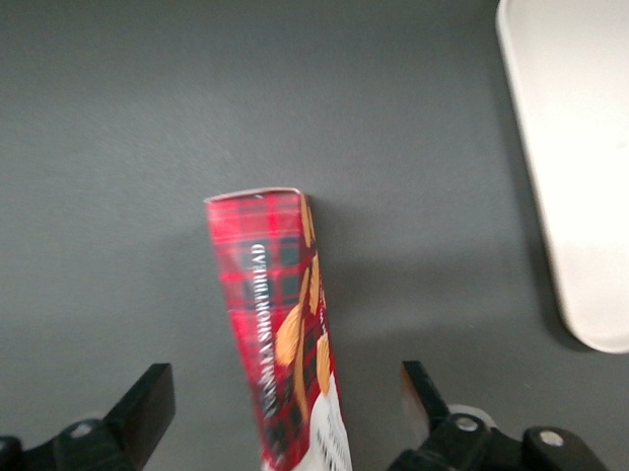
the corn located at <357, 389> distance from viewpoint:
can't see any corn
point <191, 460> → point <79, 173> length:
0.21 meters
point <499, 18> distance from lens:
0.27 meters
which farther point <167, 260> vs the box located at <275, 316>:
point <167, 260>
